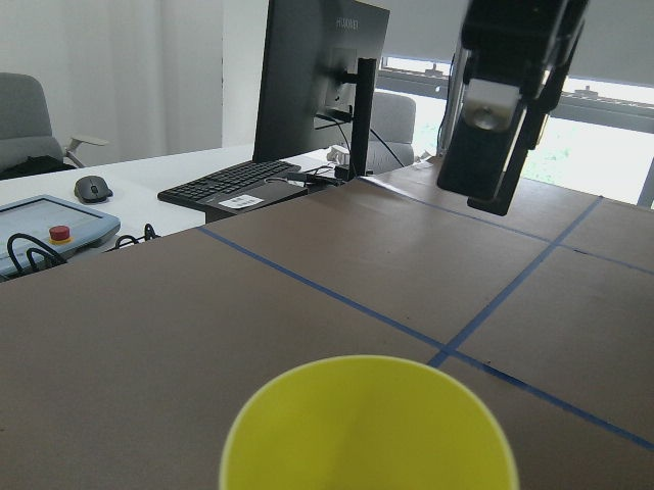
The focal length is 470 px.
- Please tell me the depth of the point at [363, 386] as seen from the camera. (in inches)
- 6.2 in
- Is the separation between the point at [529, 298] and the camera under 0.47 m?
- nope
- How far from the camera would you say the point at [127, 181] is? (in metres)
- 1.097 m
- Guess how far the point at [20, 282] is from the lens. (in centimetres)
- 50.7 cm
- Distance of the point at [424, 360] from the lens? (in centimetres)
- 45.0 cm
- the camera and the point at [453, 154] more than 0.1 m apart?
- yep
